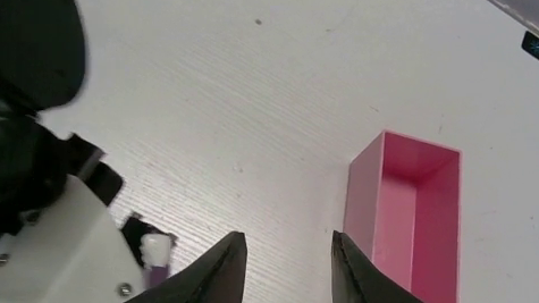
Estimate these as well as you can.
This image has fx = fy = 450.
How much lateral travel brings the tool tip in line with the pink tray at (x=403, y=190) in cm? Tell me briefly. Something like 9.8 centimeters right.
